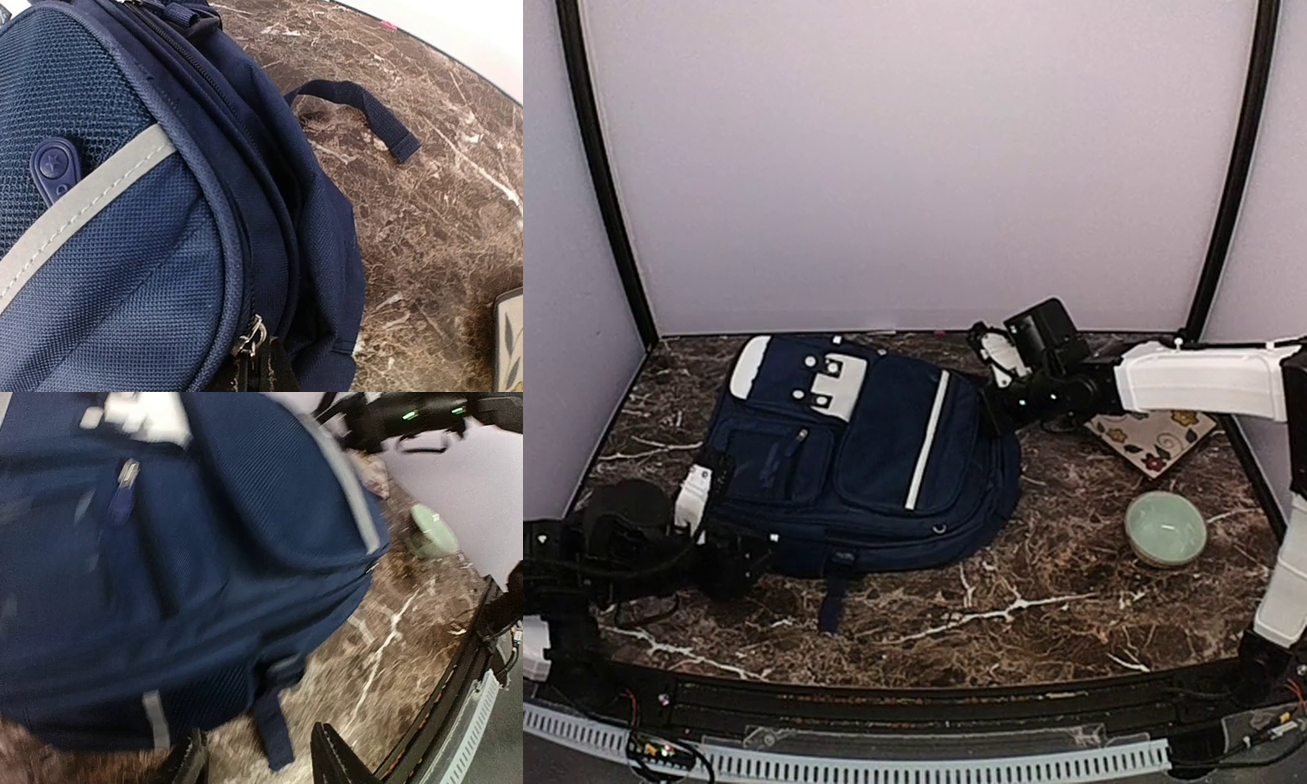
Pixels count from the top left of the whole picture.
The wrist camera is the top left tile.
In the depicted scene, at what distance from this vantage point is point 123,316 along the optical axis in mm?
65

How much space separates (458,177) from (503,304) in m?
0.12

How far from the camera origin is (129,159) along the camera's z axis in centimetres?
6.8

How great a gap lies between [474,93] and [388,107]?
123 mm

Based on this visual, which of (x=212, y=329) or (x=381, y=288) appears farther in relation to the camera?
(x=381, y=288)

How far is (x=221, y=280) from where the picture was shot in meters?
0.07

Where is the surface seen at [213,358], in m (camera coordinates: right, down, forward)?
(-0.012, 0.041, 0.066)

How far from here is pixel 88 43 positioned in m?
0.07

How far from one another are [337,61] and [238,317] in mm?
278

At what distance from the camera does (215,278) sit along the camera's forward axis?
7.1 cm

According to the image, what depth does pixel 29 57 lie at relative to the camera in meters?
0.06

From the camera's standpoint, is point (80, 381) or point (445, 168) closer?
point (80, 381)

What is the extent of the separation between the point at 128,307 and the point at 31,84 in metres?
0.07

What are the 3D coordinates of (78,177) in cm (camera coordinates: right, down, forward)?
(-4.5, -0.5, 6.3)

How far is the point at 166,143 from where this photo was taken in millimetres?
71

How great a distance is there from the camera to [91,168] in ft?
0.21
